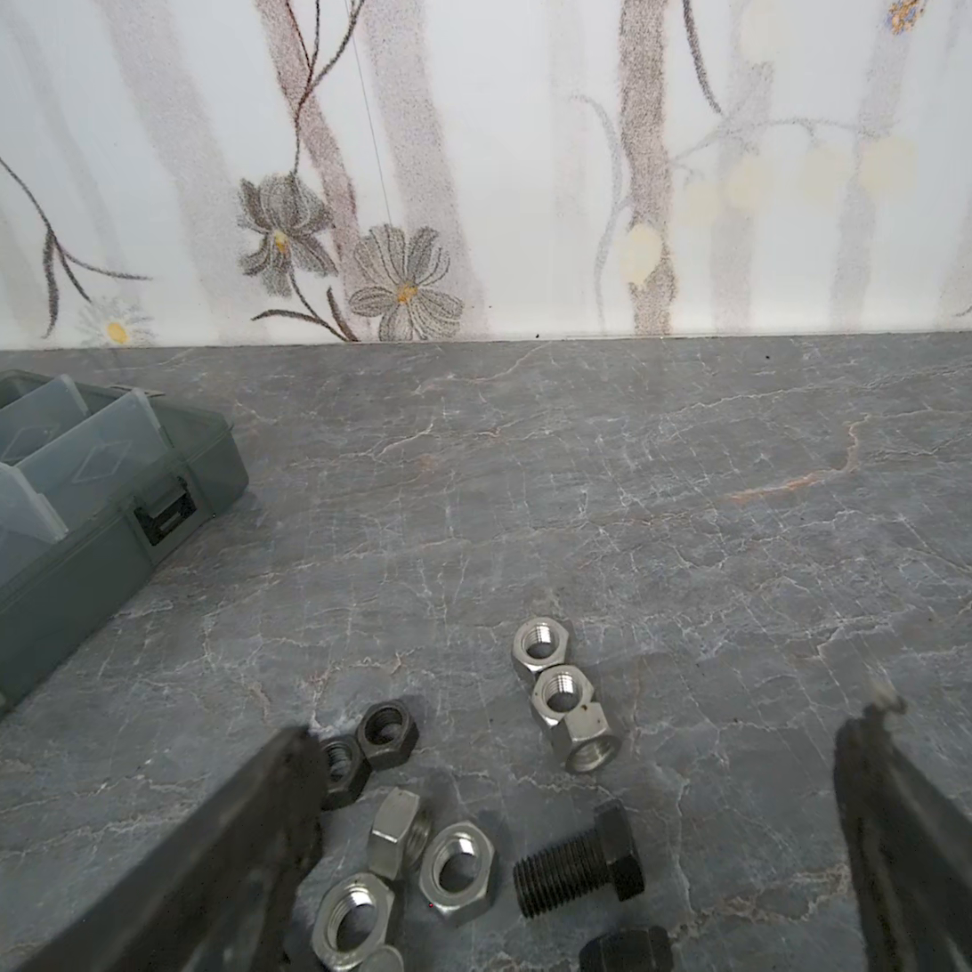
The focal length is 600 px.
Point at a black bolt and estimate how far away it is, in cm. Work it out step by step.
Position in the image: (578, 870)
Endpoints: (513, 873), (635, 847)
Apparent size = sqrt((635 - 513)^2 + (873 - 847)^2) = 125 px
Real size: about 4.2 cm
Depth = focal length * real size / apparent size = 600 * 4.2 / 125 = 20.2 cm
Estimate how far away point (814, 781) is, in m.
0.225
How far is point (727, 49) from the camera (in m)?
0.414
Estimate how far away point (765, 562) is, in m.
0.307
